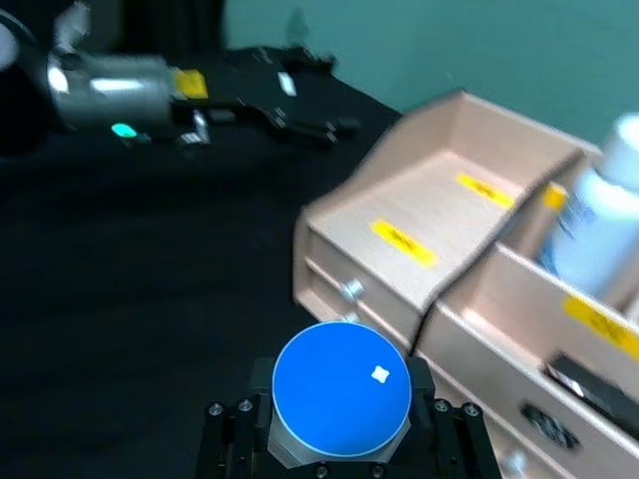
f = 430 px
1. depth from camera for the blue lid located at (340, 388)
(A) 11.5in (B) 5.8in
(B) 5.8in
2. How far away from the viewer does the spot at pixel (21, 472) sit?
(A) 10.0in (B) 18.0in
(A) 10.0in
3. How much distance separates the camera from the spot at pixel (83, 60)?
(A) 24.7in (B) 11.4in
(B) 11.4in
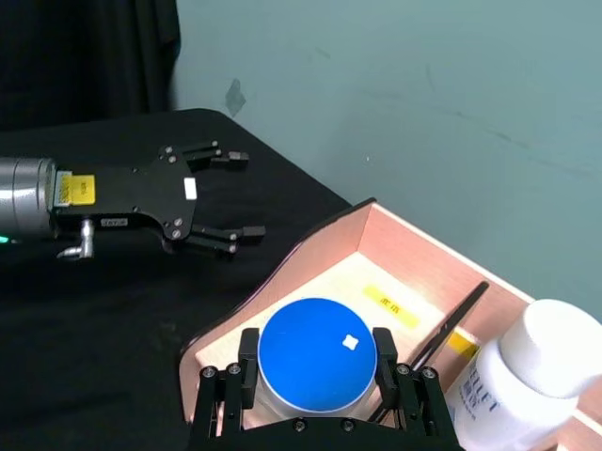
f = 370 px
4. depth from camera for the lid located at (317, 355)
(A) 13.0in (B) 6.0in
(B) 6.0in
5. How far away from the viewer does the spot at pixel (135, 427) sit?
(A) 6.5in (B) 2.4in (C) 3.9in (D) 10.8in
(D) 10.8in
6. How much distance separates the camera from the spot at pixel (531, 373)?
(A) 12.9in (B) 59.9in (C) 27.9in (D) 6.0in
(D) 6.0in
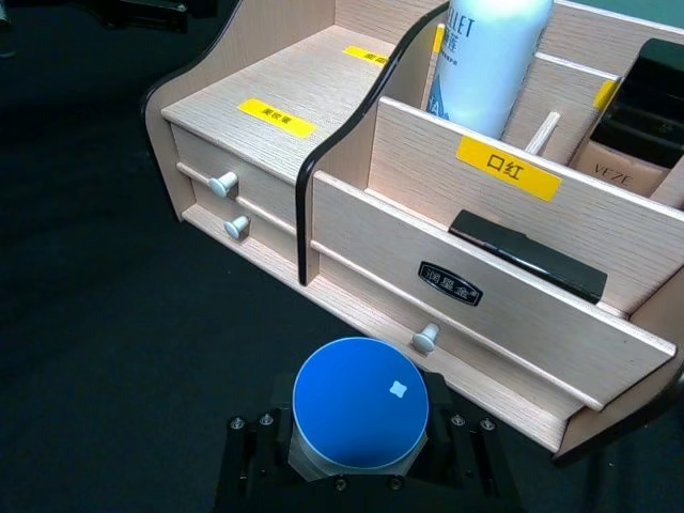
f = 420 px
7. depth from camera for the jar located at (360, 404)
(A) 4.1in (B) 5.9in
(B) 5.9in
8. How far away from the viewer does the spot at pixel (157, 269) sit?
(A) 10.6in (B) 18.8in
(A) 10.6in
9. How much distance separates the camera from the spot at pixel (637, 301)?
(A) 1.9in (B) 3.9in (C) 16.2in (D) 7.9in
(D) 7.9in
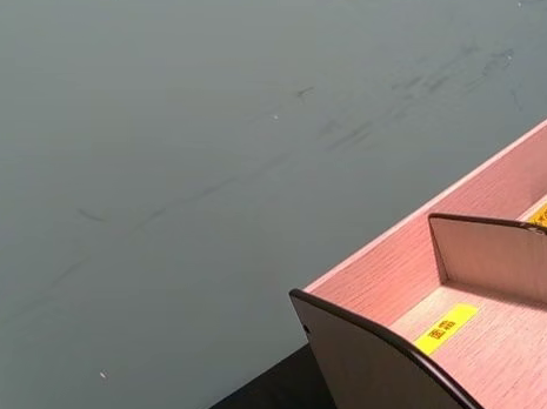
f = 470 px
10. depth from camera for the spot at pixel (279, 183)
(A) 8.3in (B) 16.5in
(B) 16.5in
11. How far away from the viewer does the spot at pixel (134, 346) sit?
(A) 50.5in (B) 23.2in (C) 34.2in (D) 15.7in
(D) 15.7in
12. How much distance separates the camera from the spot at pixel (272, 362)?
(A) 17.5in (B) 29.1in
(A) 17.5in
